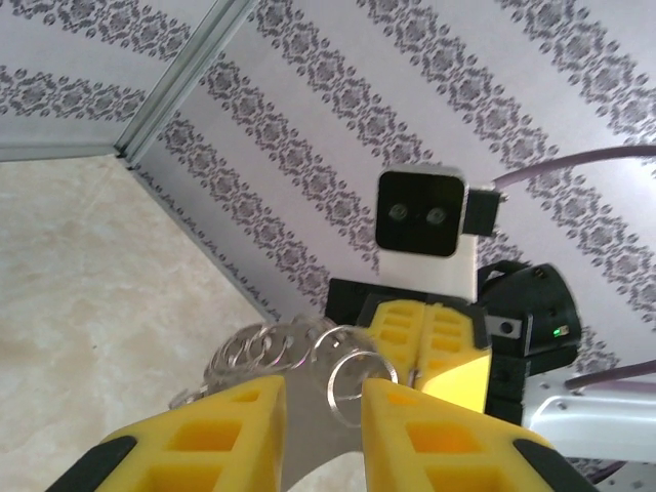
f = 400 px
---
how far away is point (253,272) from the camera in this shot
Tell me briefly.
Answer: The camera is 769mm from point (253,272).
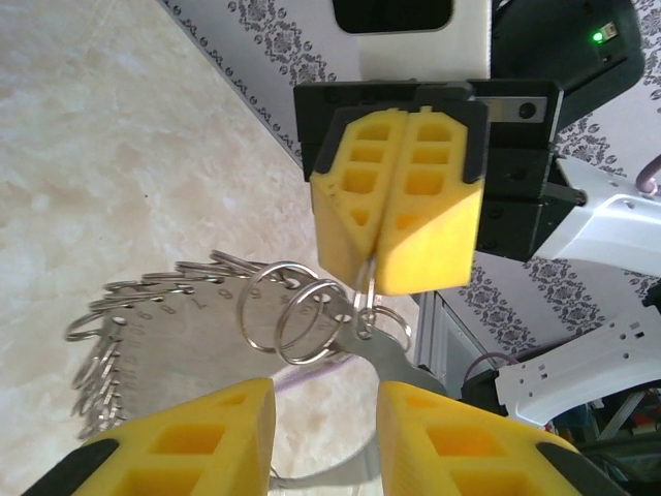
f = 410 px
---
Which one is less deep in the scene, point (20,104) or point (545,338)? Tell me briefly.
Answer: That's point (20,104).
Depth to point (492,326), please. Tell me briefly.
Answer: 845mm from the camera.
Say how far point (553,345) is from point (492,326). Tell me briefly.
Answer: I get 133mm.
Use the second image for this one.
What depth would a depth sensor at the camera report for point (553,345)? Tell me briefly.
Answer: Somewhere near 839mm.
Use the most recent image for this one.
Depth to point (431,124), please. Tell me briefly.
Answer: 131mm or so.
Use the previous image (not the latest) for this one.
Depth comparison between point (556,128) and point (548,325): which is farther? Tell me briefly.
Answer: Point (556,128) is the farther one.
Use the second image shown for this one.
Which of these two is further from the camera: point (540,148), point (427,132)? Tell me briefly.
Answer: It's point (540,148).
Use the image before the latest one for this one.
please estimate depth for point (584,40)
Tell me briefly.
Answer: 549mm, roughly.
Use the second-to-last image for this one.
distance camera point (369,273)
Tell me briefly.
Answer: 713mm from the camera.
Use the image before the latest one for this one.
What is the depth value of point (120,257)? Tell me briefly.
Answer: Close to 535mm.
